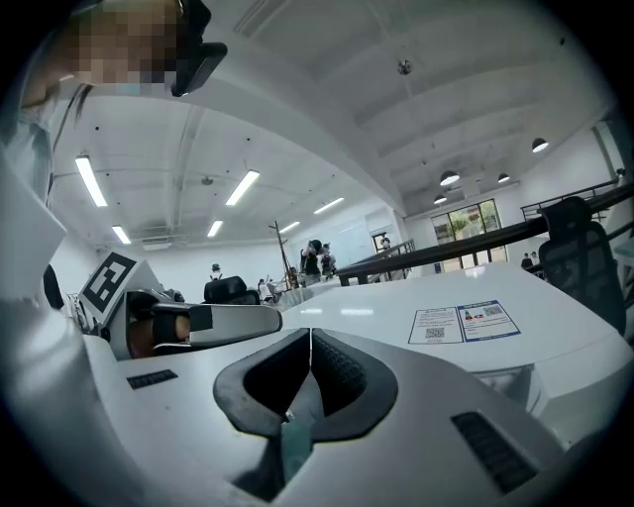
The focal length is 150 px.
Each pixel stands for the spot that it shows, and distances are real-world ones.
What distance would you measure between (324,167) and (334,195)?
1.30 meters

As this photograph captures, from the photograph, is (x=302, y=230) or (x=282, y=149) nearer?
(x=282, y=149)

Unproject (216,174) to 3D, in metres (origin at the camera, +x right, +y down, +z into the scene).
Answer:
(-2.173, -1.799, 2.717)

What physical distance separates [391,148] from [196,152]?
13.033ft

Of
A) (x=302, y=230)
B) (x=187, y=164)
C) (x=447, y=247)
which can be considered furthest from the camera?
(x=302, y=230)

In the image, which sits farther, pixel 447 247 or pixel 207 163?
pixel 207 163

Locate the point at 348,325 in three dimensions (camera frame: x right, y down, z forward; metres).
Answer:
(0.042, 0.088, 0.180)

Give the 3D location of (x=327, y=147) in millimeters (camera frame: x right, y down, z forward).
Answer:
(123, -1114, 1328)

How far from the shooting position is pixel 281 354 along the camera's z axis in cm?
7.6

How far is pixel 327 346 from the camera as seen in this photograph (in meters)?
0.09

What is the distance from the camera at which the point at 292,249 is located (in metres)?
5.70

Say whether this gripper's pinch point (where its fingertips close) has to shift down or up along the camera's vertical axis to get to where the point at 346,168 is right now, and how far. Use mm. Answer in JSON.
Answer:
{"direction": "up", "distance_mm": 1186}

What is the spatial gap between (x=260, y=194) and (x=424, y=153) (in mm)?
4441

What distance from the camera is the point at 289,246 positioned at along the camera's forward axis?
5.78m

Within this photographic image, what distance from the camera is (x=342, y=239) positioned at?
198.69 inches

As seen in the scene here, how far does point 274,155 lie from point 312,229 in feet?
9.92

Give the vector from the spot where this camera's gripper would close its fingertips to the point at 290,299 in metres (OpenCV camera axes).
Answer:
(-0.248, 0.396, 1.411)

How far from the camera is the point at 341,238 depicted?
505.6 centimetres

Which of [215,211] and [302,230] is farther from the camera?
[302,230]

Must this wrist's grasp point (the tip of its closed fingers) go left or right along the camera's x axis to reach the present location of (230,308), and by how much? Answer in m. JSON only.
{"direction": "left", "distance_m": 0.053}

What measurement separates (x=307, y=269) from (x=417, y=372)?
7.676 ft

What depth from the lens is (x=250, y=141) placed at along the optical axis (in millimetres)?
2278

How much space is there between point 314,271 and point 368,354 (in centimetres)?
232.5

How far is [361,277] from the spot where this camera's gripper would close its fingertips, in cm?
86.5

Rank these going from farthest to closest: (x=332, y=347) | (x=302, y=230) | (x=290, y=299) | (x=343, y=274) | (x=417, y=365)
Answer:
(x=302, y=230), (x=290, y=299), (x=343, y=274), (x=332, y=347), (x=417, y=365)

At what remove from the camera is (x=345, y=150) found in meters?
1.48

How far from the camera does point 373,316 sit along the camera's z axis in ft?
0.60
